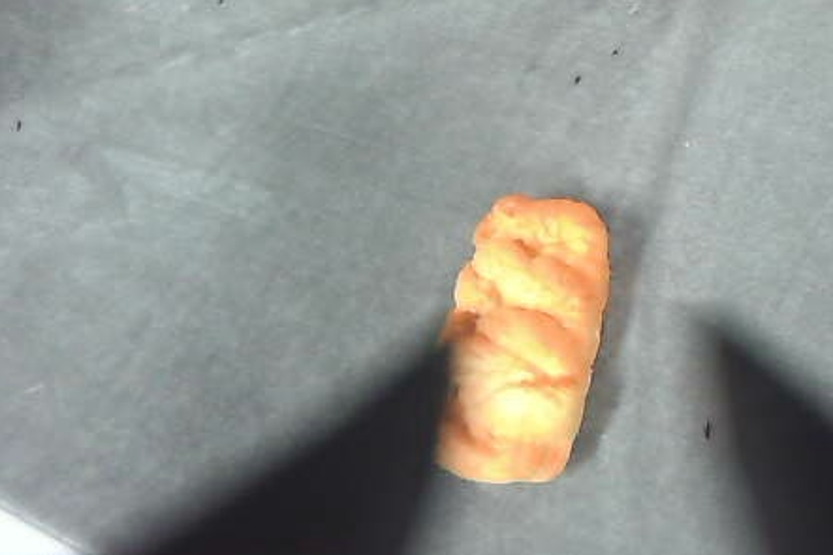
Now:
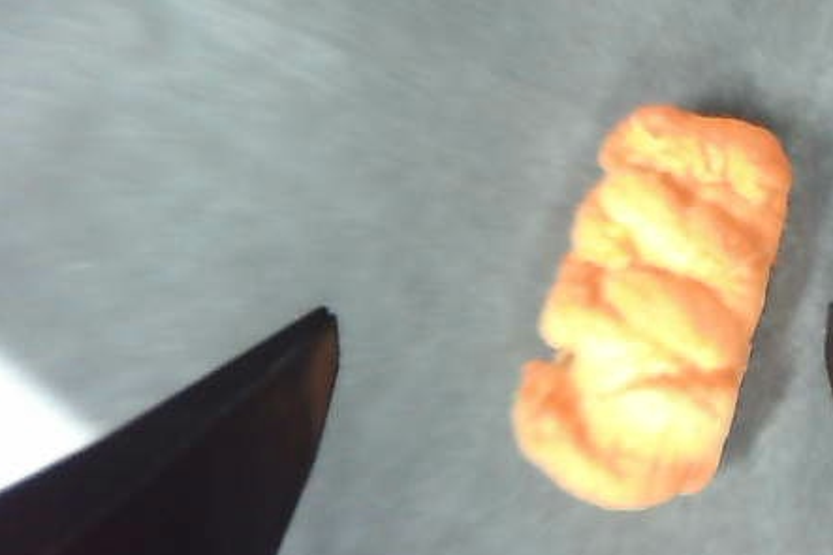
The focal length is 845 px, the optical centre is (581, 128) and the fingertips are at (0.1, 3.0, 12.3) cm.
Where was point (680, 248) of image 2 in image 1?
[529, 287]
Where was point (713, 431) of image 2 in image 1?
[561, 417]
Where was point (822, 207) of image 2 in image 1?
[636, 265]
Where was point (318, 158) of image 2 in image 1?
[251, 276]
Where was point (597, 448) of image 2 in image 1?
[476, 439]
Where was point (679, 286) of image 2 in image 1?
[530, 315]
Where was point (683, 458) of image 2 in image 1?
[539, 437]
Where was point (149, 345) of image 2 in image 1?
[105, 445]
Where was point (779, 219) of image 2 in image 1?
[599, 266]
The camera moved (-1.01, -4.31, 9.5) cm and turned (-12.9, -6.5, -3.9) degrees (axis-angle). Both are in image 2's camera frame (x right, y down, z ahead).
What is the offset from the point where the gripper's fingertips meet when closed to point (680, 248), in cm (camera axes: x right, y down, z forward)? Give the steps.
Same point in image 1: (529, 287)
Lens distortion: small
Without the rotation = (529, 287) rotated by (12.9, 6.5, 3.9) degrees = (621, 94)
Parallax in y = 94 - 248 = -154 px
Pixels from centre = 94 - 128 = -34 px
Depth = (focal length * move down - pixels from centre * move ahead) / parallax = (845 * (-4.31) - (-34) * 9.5) / (-154) = (-3641.95 - (-323)) / (-154) = -3318.95 / (-154) = 21.6 cm
Right of the camera = (x - centre x) * depth / focal length = (680 - 581) * 21.6 / 845 = 2.5 cm
Down from the camera = (y - centre y) * depth / focal length = (248 - 128) * 21.6 / 845 = 3.1 cm
Offset = (right, down, depth) - fingertips = (2.5, 3.1, 21.6) - (0.1, 3.0, 12.3) = (2.4, 0.1, 9.3) cm
Would closing now pinch that exact spot? no
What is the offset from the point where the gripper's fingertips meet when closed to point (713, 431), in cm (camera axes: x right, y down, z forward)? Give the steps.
Same point in image 1: (561, 417)
Lens distortion: small
Without the rotation = (561, 417) rotated by (12.9, 6.5, 3.9) degrees = (644, 218)
Parallax in y = 218 - 431 = -213 px
Pixels from centre = 218 - 128 = 90 px
Depth = (focal length * move down - pixels from centre * move ahead) / parallax = (845 * (-4.31) - 90 * 9.5) / (-213) = (-3641.95 - 855) / (-213) = -4496.95 / (-213) = 21.1 cm
Right of the camera = (x - centre x) * depth / focal length = (713 - 581) * 21.1 / 845 = 3.3 cm
Down from the camera = (y - centre y) * depth / focal length = (431 - 128) * 21.1 / 845 = 7.6 cm
Offset = (right, down, depth) - fingertips = (3.3, 7.6, 21.1) - (0.1, 3.0, 12.3) = (3.2, 4.6, 8.8) cm
Would closing now pinch that exact spot? no
